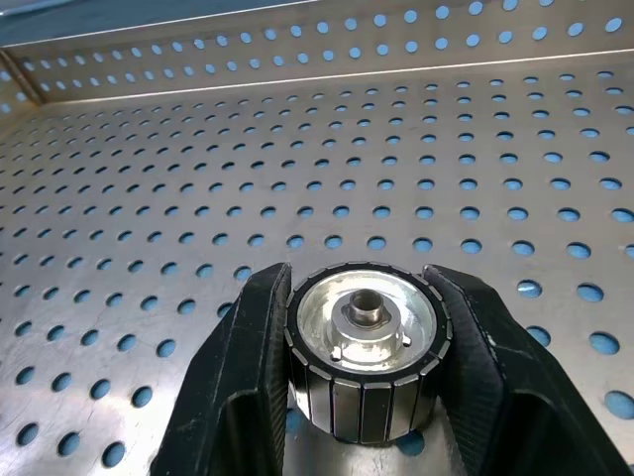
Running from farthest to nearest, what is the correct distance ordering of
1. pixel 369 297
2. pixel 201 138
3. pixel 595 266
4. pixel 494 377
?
pixel 201 138, pixel 595 266, pixel 369 297, pixel 494 377

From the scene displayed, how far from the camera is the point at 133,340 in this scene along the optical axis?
0.14 m

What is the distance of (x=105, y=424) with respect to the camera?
12.1 cm

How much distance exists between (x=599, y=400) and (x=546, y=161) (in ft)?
0.33

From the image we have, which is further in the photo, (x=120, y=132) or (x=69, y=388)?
(x=120, y=132)

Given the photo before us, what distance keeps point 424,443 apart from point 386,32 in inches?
8.77

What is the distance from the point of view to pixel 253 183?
7.57 inches

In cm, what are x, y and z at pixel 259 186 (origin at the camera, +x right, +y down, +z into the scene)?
(-2.6, -2.6, 18.9)

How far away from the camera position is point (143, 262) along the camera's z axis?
0.17 meters

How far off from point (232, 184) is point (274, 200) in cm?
2.8

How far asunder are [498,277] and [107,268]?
0.16m

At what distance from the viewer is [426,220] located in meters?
0.15

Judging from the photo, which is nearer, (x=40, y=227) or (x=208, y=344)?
(x=208, y=344)

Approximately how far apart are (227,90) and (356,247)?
0.18 meters

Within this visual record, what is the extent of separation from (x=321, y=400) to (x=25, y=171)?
0.870 feet

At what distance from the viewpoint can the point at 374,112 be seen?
213 millimetres

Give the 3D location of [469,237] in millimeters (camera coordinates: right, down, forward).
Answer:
(58, -1, 144)

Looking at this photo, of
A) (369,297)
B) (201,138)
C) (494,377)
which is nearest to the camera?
(494,377)

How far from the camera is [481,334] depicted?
6.7cm

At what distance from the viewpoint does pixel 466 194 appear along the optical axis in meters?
0.16

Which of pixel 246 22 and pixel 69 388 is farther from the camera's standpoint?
pixel 246 22

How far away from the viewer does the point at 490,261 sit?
13.6cm

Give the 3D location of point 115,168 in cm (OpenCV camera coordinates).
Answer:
(-11.7, -4.3, 22.9)
